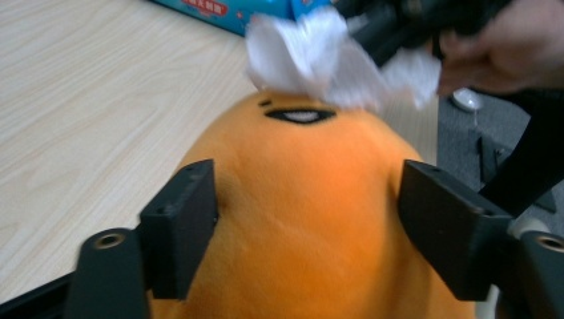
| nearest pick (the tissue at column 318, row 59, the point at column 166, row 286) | the point at column 166, row 286 |
